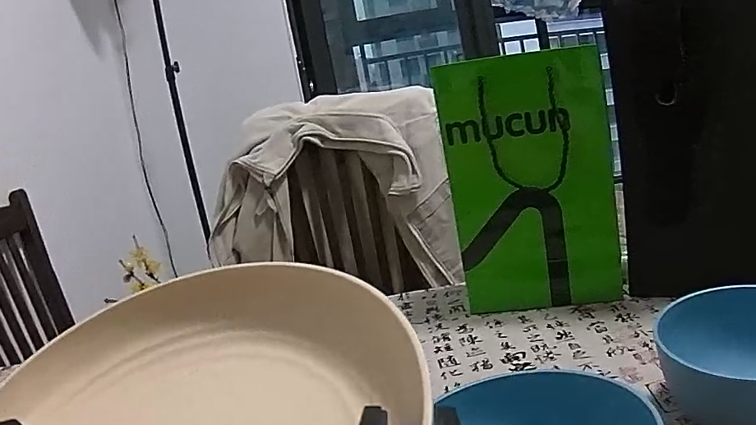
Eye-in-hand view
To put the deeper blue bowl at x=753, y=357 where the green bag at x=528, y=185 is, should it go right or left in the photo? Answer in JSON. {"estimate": "left"}
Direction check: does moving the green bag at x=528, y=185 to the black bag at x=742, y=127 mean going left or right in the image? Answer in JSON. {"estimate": "right"}
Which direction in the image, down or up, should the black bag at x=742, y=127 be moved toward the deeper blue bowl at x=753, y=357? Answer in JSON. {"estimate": "down"}
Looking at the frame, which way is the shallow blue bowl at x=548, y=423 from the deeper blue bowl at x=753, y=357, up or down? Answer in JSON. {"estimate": "down"}
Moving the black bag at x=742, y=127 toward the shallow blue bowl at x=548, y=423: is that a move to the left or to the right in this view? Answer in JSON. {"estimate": "left"}
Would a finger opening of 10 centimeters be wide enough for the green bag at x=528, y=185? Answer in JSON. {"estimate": false}
